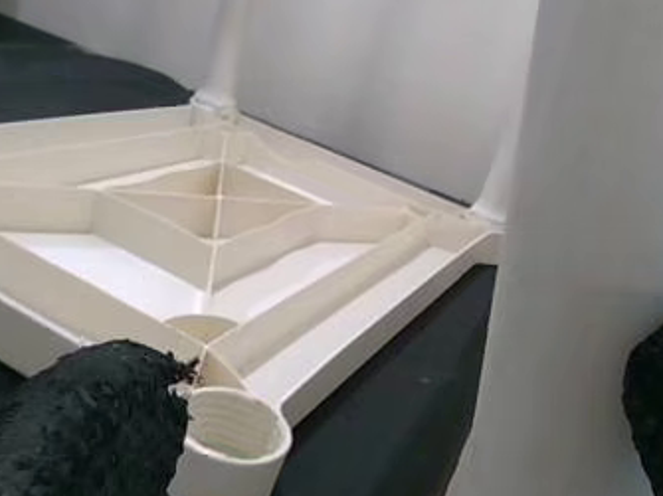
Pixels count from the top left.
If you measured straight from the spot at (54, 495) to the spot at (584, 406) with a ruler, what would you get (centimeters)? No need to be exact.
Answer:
Approximately 6 centimeters
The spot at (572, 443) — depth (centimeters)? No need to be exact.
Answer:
Approximately 10 centimeters
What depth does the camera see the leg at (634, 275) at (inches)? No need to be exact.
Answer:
Approximately 4 inches
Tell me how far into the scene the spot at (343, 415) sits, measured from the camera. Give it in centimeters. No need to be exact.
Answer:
Approximately 48 centimeters
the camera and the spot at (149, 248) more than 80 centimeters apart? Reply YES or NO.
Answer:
NO
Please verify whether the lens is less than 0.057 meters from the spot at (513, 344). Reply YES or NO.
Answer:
NO
